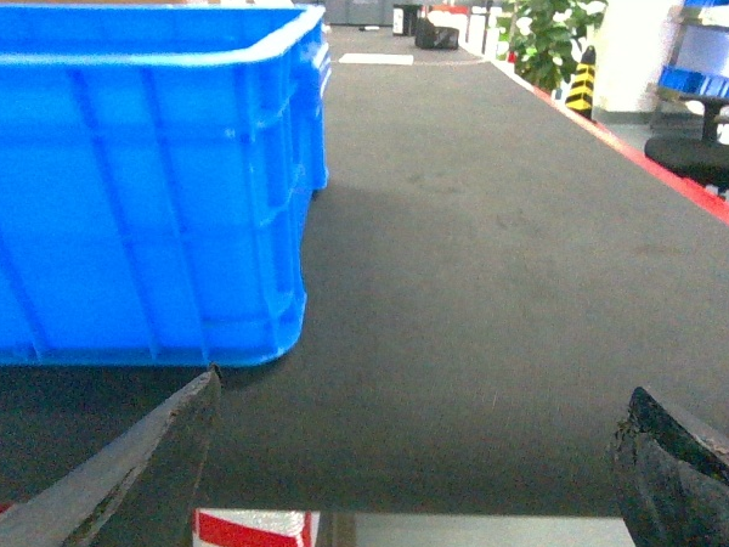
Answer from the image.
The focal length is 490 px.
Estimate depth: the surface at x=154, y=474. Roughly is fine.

approx. 3 in

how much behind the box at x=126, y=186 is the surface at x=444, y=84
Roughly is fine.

approx. 35 in

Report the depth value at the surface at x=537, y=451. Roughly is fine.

approx. 10 in

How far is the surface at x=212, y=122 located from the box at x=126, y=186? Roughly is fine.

approx. 2 in

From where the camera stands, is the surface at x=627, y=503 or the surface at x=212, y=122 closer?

the surface at x=627, y=503

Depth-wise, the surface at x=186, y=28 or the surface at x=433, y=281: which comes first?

the surface at x=433, y=281

